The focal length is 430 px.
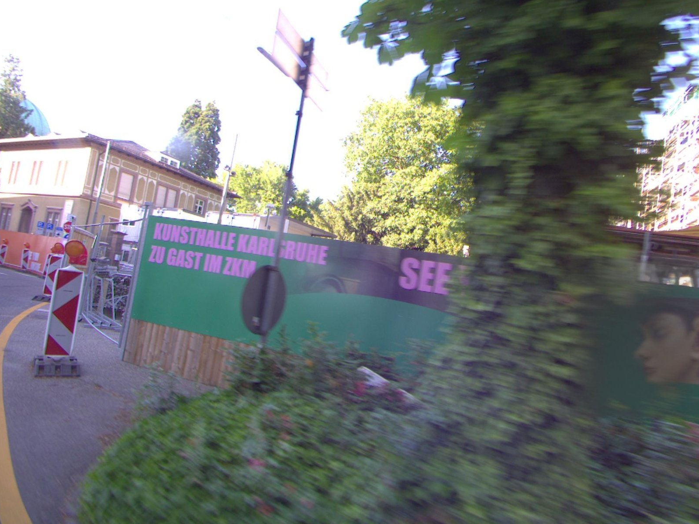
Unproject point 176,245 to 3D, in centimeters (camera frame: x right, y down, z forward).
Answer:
(-241, -22, 615)

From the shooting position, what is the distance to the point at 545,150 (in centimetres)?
192

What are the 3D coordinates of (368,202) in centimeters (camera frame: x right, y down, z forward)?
(171, -484, 3696)

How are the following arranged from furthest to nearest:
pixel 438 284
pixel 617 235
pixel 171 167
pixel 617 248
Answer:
pixel 171 167 → pixel 438 284 → pixel 617 235 → pixel 617 248

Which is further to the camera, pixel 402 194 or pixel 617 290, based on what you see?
pixel 402 194

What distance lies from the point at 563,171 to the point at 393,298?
3.23 m

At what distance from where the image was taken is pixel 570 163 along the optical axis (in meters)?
1.97

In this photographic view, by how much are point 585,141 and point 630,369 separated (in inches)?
133

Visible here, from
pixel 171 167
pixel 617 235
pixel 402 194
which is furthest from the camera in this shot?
pixel 171 167

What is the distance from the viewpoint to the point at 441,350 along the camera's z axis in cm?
478

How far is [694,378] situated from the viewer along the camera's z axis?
159 inches

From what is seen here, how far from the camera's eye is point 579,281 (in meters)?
1.88

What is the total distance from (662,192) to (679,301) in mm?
3037

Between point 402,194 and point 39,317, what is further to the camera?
point 402,194

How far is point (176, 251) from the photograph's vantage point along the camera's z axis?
6141 mm

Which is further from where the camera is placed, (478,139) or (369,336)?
(369,336)

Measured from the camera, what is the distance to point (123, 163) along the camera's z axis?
3897 cm

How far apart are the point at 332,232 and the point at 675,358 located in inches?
1307

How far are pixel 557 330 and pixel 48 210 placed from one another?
45.9 meters

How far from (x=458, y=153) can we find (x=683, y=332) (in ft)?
12.0

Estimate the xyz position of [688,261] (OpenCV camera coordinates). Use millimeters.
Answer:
(4434, -8, 5455)

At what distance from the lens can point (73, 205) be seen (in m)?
36.7

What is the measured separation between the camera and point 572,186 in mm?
1990
